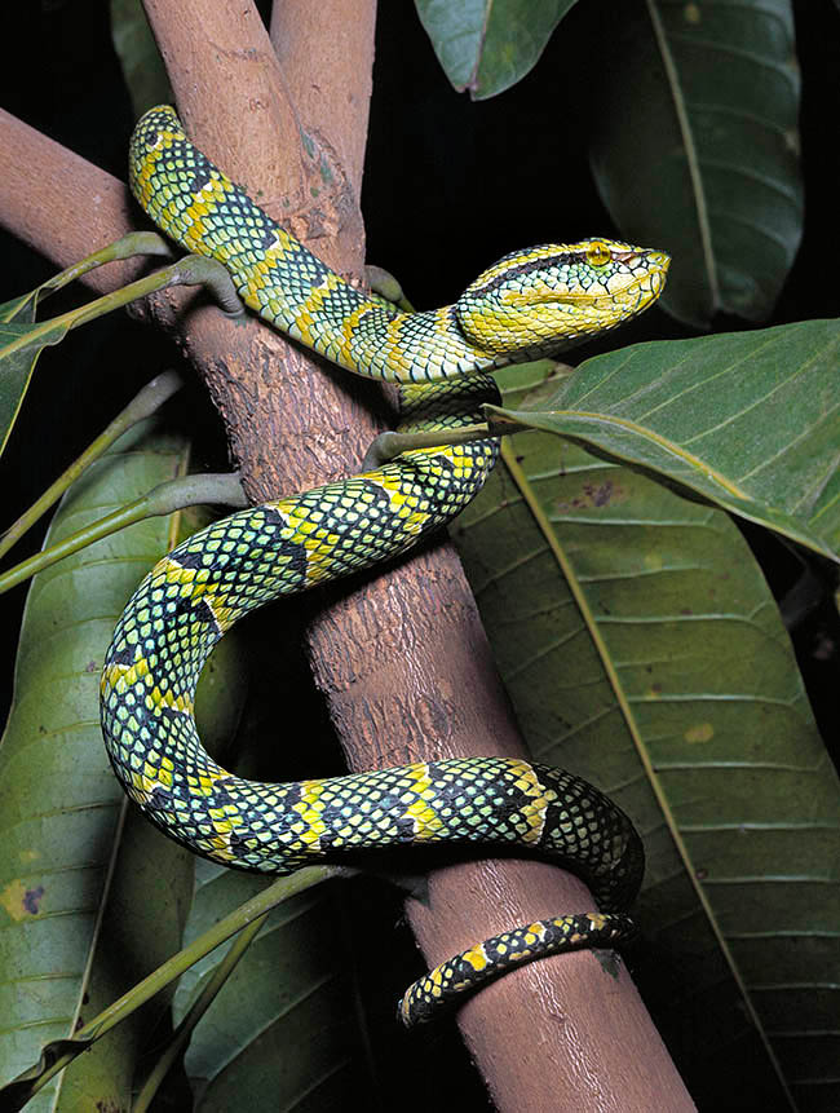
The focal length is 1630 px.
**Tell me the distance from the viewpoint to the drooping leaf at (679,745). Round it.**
Approximately 34cm

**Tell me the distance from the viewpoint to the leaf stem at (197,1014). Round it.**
Approximately 28cm

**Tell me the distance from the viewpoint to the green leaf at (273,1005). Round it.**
Approximately 34cm

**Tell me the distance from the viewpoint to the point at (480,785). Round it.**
Approximately 28cm

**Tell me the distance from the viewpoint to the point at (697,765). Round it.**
Approximately 34cm

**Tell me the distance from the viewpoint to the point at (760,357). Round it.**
Approximately 24cm

